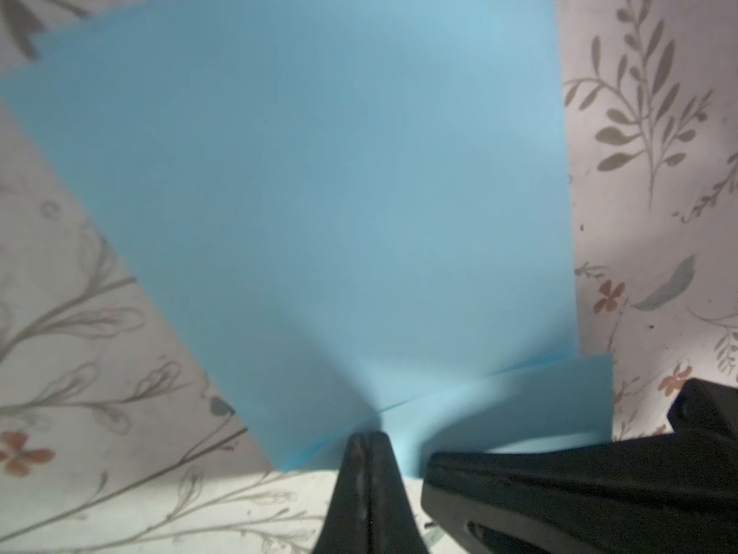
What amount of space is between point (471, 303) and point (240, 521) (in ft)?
0.303

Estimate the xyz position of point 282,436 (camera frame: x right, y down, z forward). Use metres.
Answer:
(-0.024, 0.042, 0.087)

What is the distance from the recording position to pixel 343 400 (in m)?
0.089

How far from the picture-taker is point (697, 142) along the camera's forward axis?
3.62 inches

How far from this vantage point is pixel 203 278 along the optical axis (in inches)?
2.67

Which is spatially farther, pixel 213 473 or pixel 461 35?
pixel 213 473

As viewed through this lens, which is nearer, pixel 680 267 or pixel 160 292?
pixel 160 292

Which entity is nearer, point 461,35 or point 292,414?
point 461,35

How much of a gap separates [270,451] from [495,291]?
7.7cm

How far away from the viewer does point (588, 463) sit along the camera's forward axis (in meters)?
0.085

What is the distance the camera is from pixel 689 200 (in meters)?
0.099

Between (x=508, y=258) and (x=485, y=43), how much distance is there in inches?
1.94

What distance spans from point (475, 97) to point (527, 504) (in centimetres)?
9.7

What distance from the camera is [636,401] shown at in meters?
0.131

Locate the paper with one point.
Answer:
(318,201)

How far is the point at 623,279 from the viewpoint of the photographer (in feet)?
0.339

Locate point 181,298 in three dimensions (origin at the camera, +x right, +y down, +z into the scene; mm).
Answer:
(-41, 4, 68)

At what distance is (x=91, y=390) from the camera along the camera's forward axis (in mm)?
70
